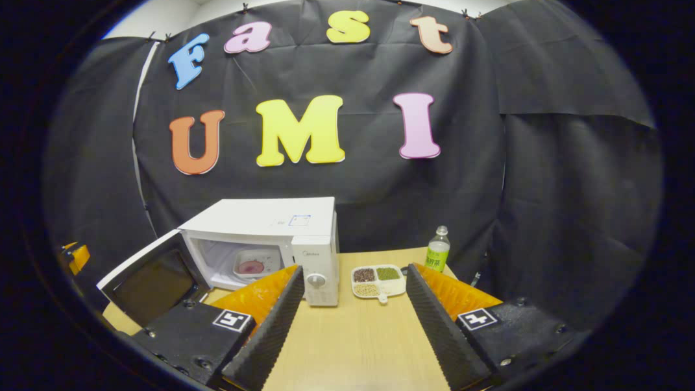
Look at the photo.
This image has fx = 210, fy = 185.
depth from camera for the spot at (203, 107)
658 mm.
depth from camera for the spot at (483, 126)
724 mm.
depth from camera for the spot at (209, 279)
487 mm.
depth from camera for the spot at (402, 341)
350 mm.
